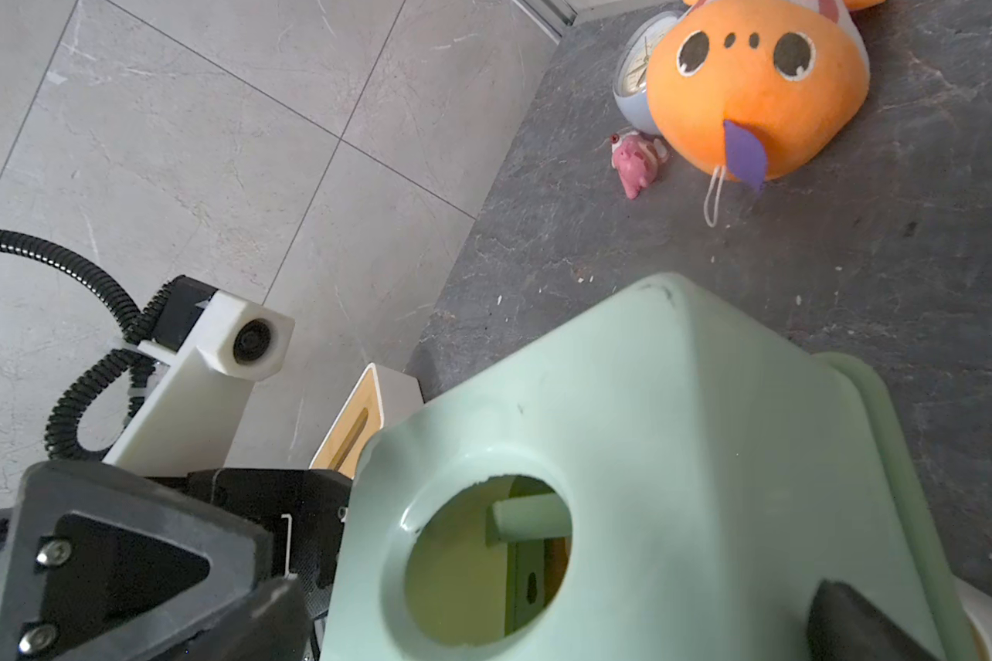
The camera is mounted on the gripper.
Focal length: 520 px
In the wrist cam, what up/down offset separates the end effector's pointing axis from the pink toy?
A correction of 6 millimeters up.
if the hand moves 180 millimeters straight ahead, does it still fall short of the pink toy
Yes.
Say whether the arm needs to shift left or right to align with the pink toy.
From what I can see, right.
